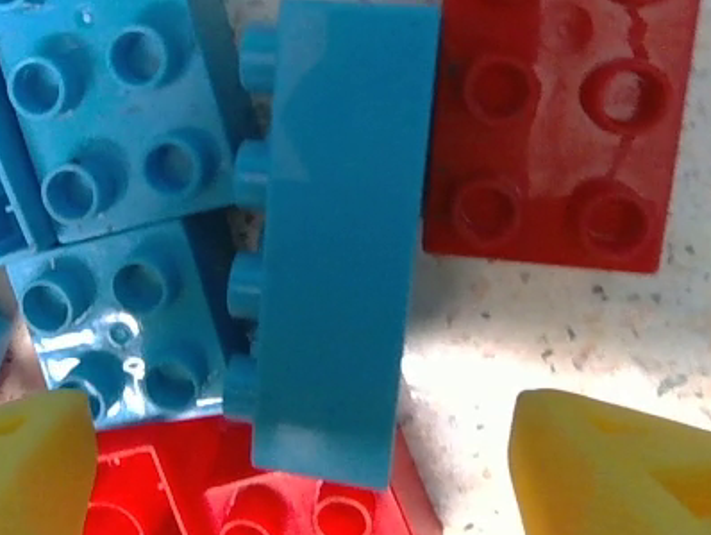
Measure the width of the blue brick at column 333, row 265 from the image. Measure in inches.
0.8 in
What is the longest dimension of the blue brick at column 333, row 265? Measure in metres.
0.063 m
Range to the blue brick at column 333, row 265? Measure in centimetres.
8.8 cm
